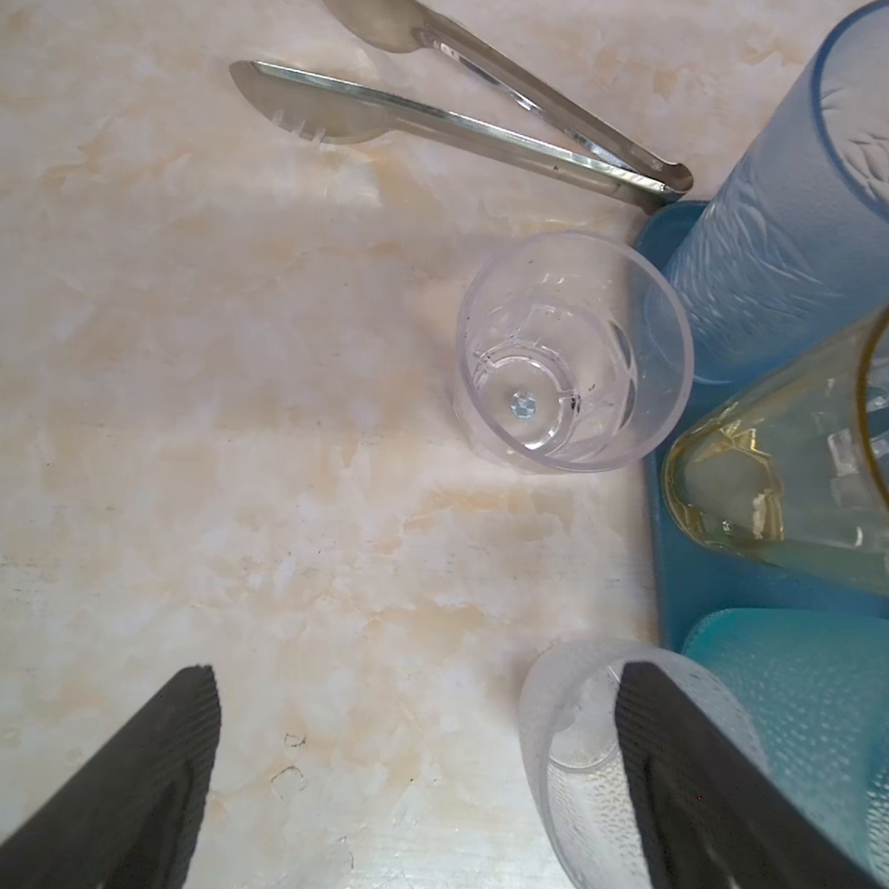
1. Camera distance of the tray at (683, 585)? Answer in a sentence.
That's 249 millimeters.
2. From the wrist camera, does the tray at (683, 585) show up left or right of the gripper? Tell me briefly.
Right!
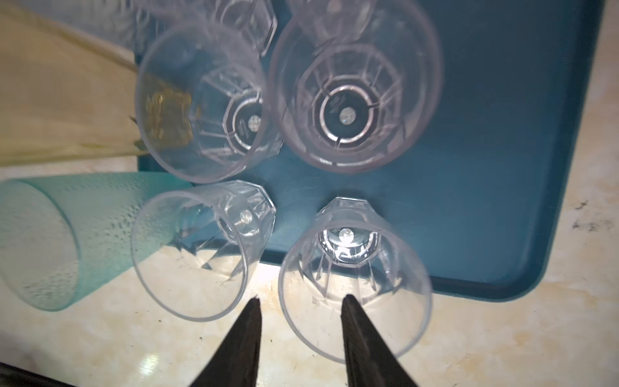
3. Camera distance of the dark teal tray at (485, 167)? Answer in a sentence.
That's 182 millimeters.
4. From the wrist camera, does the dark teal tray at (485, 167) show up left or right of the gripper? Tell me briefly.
Right!
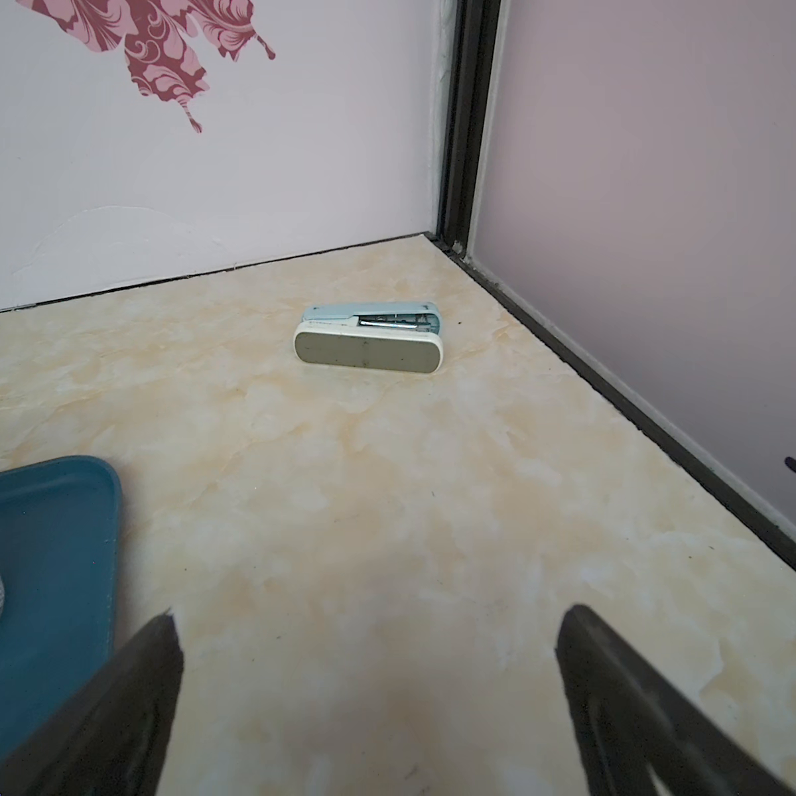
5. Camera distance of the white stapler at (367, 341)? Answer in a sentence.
That's 316 millimeters.
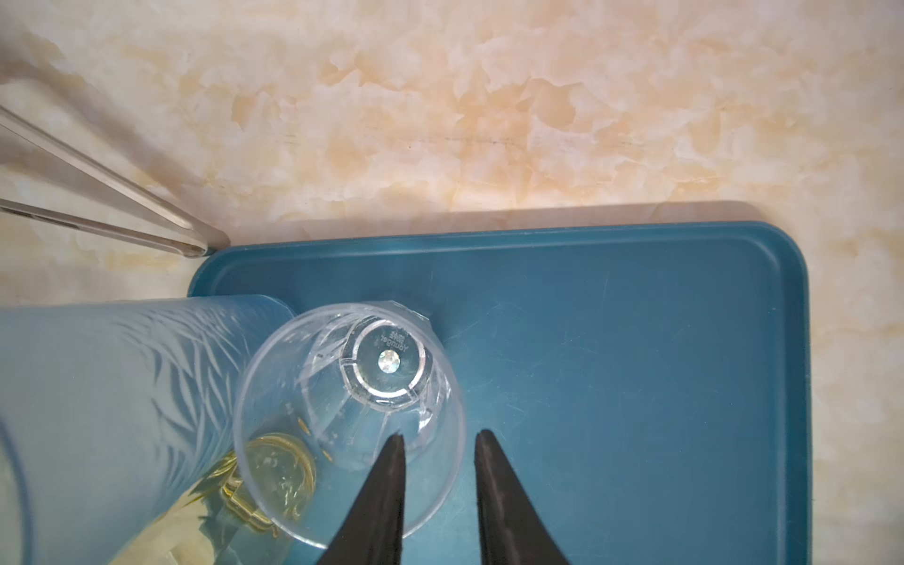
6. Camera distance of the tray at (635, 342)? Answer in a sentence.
That's 205 millimeters.
